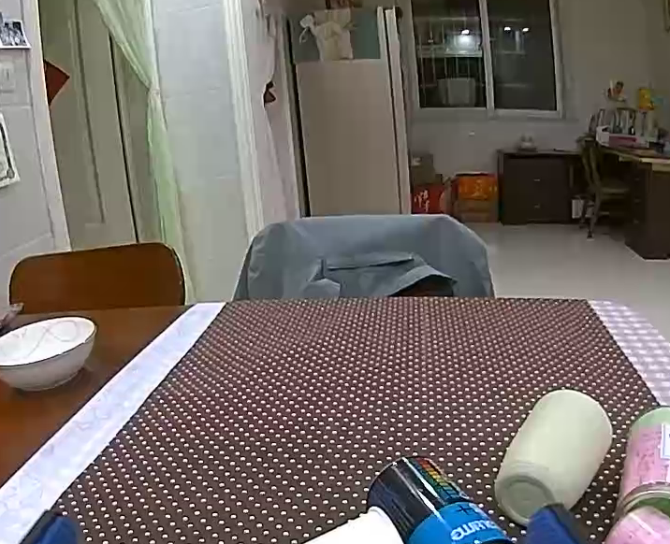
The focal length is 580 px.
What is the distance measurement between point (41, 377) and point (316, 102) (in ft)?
11.484

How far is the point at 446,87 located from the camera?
4.994 meters

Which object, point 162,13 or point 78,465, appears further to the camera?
point 162,13

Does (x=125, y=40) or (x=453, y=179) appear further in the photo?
(x=453, y=179)

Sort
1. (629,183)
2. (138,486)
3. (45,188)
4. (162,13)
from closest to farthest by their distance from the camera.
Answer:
1. (138,486)
2. (45,188)
3. (162,13)
4. (629,183)

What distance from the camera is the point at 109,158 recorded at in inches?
94.95

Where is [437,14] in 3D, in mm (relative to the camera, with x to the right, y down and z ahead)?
(937, -2351, 4804)

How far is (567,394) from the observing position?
0.450 metres

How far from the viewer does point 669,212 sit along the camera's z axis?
11.809 ft

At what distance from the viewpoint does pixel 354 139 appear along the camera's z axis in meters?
3.967

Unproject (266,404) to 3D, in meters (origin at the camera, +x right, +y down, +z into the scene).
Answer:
(-0.077, 0.148, 0.632)

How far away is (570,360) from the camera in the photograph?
68.5cm

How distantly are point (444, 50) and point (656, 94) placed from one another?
1.969 m

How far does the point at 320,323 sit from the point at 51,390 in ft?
1.311

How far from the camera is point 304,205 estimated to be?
4.139 meters

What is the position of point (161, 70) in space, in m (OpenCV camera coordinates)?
(-0.756, -0.925, 2.402)

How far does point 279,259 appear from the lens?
3.925 feet

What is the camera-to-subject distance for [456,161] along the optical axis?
202.19 inches

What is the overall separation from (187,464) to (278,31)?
337.2 centimetres

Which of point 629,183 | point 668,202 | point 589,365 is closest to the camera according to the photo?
point 589,365

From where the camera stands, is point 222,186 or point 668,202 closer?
point 222,186

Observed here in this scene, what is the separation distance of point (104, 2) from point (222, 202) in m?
1.053

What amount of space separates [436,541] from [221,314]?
0.659 metres
